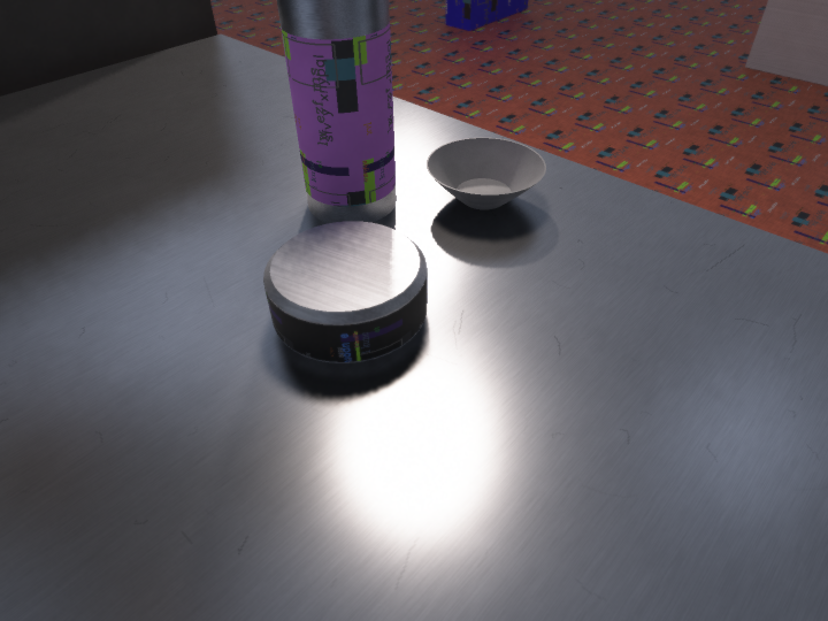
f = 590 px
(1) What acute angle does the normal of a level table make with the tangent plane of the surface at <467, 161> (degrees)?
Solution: 44
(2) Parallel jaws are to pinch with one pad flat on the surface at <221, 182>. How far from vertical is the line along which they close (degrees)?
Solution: 0
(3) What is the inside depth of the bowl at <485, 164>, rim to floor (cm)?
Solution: 2.2
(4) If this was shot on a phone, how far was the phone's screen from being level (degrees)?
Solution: 48
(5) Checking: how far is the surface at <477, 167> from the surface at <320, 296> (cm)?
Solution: 19.6
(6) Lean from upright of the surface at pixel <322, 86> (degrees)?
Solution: 0
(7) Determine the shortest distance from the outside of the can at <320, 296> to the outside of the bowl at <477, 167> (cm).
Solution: 6.3
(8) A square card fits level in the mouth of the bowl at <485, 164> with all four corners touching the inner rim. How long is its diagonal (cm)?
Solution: 7.8
